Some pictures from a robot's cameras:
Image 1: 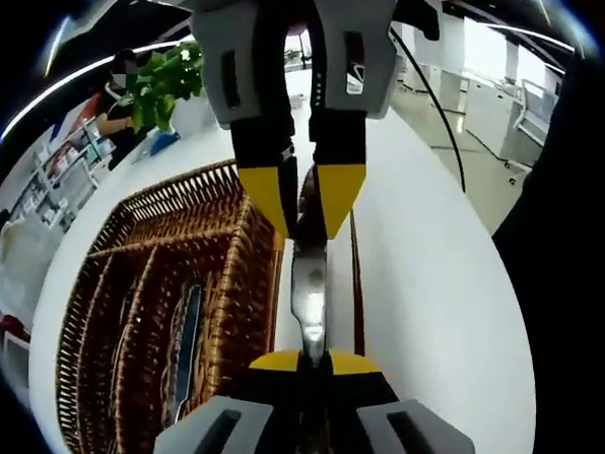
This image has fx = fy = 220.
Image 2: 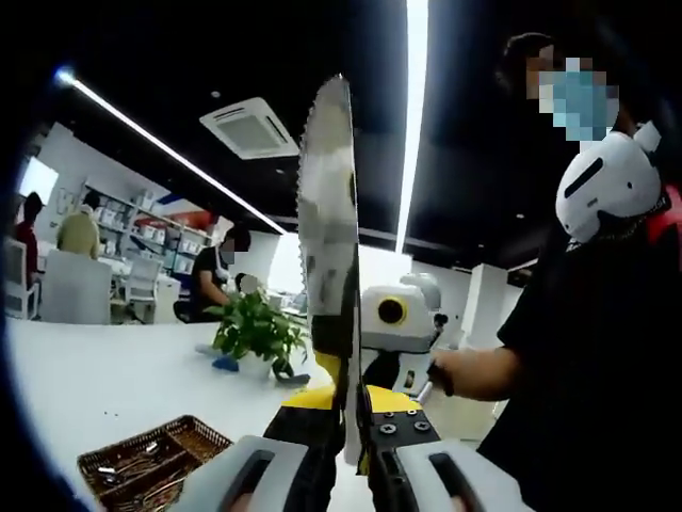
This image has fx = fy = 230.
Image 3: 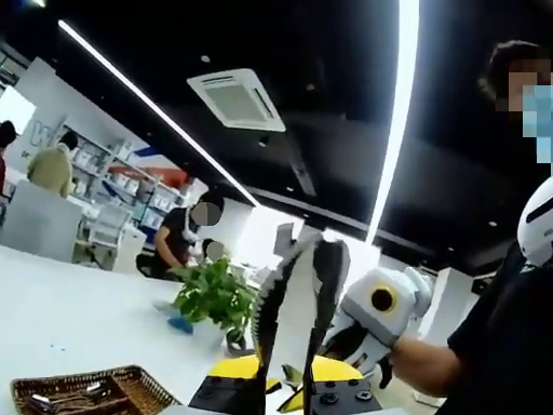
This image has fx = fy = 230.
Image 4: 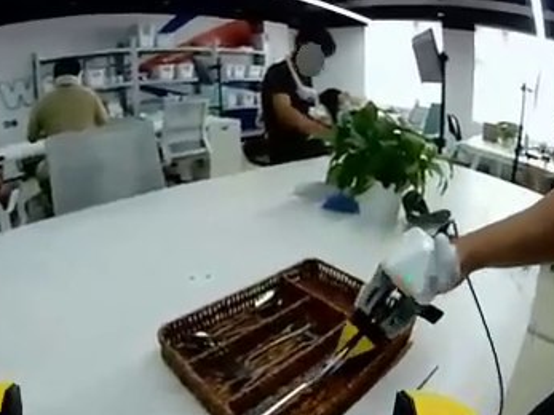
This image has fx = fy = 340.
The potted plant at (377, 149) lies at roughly 0.882 m from the camera.
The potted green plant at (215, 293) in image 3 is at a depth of 0.739 m.
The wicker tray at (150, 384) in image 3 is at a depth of 0.346 m.
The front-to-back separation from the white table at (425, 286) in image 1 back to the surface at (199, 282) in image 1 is 0.032 m.
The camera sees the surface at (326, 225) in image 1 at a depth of 0.114 m.
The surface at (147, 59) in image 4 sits 4.934 m from the camera.
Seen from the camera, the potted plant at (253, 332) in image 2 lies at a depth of 0.690 m.
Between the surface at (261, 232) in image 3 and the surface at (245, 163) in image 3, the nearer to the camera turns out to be the surface at (245, 163) in image 3.
